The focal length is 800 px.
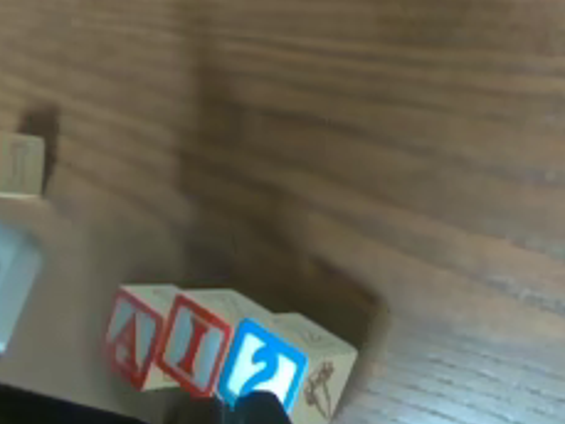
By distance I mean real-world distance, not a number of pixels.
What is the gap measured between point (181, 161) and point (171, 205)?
19 millimetres

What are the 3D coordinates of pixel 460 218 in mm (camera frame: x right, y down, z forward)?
(55, 2, 257)

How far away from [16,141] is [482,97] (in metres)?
0.224

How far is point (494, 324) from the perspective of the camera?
24.9 centimetres

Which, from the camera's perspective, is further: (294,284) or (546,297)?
(294,284)

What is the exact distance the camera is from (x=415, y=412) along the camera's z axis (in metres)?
0.263

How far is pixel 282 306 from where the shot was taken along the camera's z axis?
0.296m

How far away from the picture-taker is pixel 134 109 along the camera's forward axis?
1.150 feet

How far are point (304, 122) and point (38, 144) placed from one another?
0.156m

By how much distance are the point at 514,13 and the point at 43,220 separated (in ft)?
0.792

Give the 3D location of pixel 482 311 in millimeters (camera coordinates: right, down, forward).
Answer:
(60, 30, 251)

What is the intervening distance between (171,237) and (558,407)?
0.163m

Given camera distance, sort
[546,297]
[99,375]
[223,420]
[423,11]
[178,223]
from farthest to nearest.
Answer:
[99,375]
[178,223]
[423,11]
[546,297]
[223,420]

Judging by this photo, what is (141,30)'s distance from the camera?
1.149 ft

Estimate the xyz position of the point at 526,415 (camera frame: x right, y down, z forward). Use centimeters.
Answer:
(7.0, 5.9, 24.3)

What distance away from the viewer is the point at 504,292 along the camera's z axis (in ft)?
0.814

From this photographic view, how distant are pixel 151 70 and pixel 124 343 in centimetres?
12.0

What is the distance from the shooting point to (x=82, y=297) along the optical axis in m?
0.364

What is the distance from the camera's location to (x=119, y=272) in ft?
1.149

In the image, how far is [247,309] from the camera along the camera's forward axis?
293 mm

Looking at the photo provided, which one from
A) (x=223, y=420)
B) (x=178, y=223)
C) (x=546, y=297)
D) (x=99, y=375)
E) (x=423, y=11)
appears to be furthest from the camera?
(x=99, y=375)

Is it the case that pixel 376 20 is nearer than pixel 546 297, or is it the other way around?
pixel 546 297
